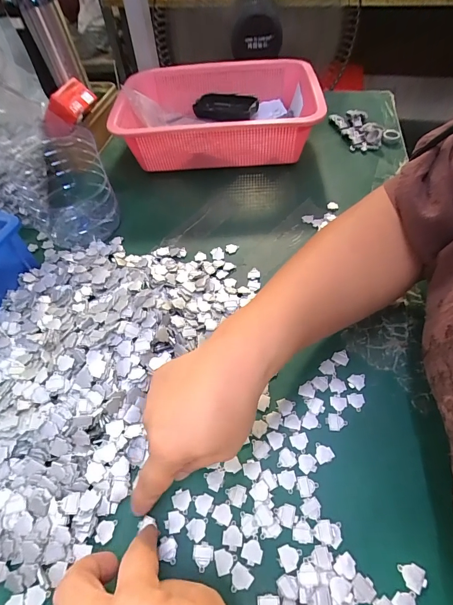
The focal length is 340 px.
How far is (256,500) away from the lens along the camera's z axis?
24.8 cm

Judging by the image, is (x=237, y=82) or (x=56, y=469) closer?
(x=56, y=469)

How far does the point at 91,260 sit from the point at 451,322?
36.4 centimetres

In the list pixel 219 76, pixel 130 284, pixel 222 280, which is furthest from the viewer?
pixel 219 76

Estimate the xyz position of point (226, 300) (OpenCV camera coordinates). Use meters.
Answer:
(0.000, -0.002, 0.352)

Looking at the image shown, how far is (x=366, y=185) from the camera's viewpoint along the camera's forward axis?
472 mm

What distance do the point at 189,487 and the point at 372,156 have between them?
51.6 centimetres

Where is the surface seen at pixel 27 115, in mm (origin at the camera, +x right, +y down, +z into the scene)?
(-285, -267, 479)

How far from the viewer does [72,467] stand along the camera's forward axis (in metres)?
0.25

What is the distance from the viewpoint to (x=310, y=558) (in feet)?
0.74

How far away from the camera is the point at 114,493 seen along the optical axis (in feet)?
0.84

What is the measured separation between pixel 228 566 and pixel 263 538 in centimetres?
2.9

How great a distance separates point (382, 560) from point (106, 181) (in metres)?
0.47

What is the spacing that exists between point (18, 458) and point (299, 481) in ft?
0.71

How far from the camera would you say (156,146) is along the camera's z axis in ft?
1.52

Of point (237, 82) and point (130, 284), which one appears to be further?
point (237, 82)

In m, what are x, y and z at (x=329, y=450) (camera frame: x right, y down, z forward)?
(0.082, 0.117, 0.266)

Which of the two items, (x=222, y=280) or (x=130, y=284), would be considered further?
(x=222, y=280)

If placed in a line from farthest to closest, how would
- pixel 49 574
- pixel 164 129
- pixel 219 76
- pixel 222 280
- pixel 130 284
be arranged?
pixel 219 76 > pixel 164 129 > pixel 222 280 > pixel 130 284 > pixel 49 574

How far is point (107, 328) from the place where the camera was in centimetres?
29.5

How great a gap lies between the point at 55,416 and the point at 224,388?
0.468ft

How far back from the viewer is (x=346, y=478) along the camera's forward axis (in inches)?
9.99

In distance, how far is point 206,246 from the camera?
0.42m
